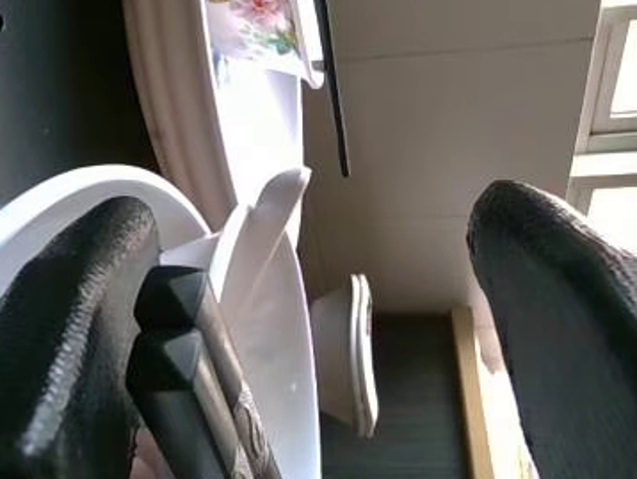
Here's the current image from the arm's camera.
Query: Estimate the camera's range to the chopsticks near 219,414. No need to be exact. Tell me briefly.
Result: Its depth is about 0.09 metres.
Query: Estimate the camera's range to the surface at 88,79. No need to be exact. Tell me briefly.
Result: Its depth is about 0.22 metres.
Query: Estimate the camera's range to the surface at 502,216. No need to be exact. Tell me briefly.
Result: Its depth is about 0.10 metres.
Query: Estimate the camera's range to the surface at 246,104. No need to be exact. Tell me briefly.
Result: Its depth is about 0.38 metres.
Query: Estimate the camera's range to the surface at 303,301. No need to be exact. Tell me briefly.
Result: Its depth is about 0.23 metres.
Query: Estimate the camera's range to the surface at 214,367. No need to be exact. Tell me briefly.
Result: Its depth is about 0.09 metres.
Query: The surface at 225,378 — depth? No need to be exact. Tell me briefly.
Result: That's 0.09 metres.
